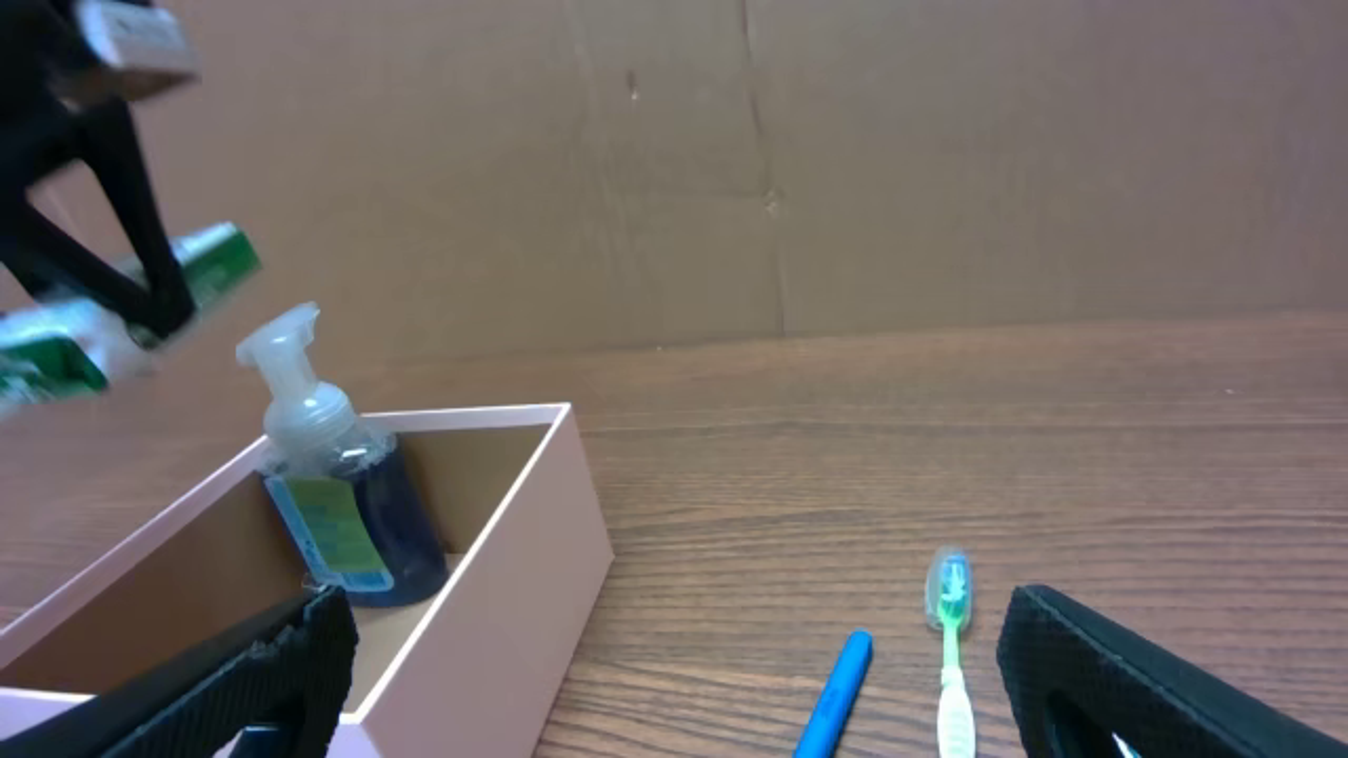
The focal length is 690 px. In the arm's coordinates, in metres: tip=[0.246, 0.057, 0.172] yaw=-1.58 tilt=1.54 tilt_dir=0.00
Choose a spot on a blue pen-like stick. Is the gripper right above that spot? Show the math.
Blue pen-like stick: pixel (830, 714)
Going straight down, the gripper lands: below the picture
Error right in the picture ≈ 0.033 m
Error up in the picture ≈ 0.113 m
Picture right, in the arm's axes = (cos(yaw), sin(yaw)) = (cos(-1.58), sin(-1.58)) = (-0.009, -1.000)
Picture up, in the arm's axes = (-sin(yaw), cos(yaw)) = (1.000, -0.009)
Move = error right × picture right + error up × picture up = 0.033 × (-0.009, -1.000) + 0.113 × (1.000, -0.009) = (0.113, -0.034) m
New position = tip + move = (0.246, 0.057) + (0.113, -0.034) = (0.359, 0.023) m
Length of the move = √(0.113² + (-0.034)²) = 0.118 m
Lined up (within 0.02 m)? 0.118 ≥ 0.02, so no
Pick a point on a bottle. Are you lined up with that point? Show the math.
Bottle: pixel (333, 472)
Going straight down, the gripper lands: below the picture
Error right in the picture ≈ -0.195 m
Error up in the picture ≈ 0.222 m
Picture right, in the arm's axes = (cos(yaw), sin(yaw)) = (cos(-1.58), sin(-1.58)) = (-0.009, -1.000)
Picture up, in the arm's axes = (-sin(yaw), cos(yaw)) = (1.000, -0.009)
Move = error right × picture right + error up × picture up = -0.195 × (-0.009, -1.000) + 0.222 × (1.000, -0.009) = (0.224, 0.193) m
New position = tip + move = (0.246, 0.057) + (0.224, 0.193) = (0.470, 0.250) m
Length of the move = √(0.224² + 0.193²) = 0.296 m
Lined up (within 0.02 m)? 0.296 ≥ 0.02, so no
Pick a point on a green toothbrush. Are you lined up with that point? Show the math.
Green toothbrush: pixel (948, 575)
Going straight down, the gripper lands: below the picture
Error right in the picture ≈ 0.099 m
Error up in the picture ≈ 0.172 m
Picture right, in the arm's axes = (cos(yaw), sin(yaw)) = (cos(-1.58), sin(-1.58)) = (-0.009, -1.000)
Picture up, in the arm's axes = (-sin(yaw), cos(yaw)) = (1.000, -0.009)
Move = error right × picture right + error up × picture up = 0.099 × (-0.009, -1.000) + 0.172 × (1.000, -0.009) = (0.171, -0.101) m
New position = tip + move = (0.246, 0.057) + (0.171, -0.101) = (0.417, -0.044) m
Length of the move = √(0.171² + (-0.101)²) = 0.199 m
Lined up (within 0.02 m)? 0.199 ≥ 0.02, so no
